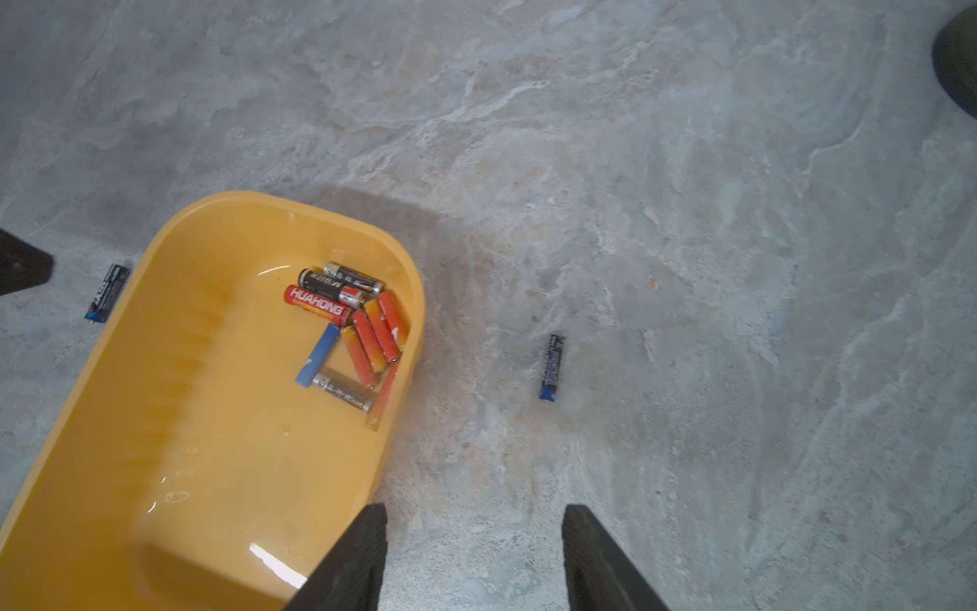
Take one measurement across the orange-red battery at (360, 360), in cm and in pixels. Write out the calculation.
Physical span: about 4.4 cm
Opposite edges: (346, 327), (372, 388)
Span in pixels = sqrt((372 - 346)^2 + (388 - 327)^2) = 66 px
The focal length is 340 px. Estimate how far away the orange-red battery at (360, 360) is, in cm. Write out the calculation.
Distance from the camera = focal length * physical span / span in pixels = 340 * 4.4 / 66 = 22.7 cm
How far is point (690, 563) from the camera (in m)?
0.21
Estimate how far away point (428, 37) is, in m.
0.31
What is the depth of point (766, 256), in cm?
25.0
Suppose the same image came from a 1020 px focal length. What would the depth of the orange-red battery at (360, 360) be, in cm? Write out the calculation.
Distance from the camera = focal length * physical span / span in pixels = 1020 * 4.4 / 66 = 68.0 cm
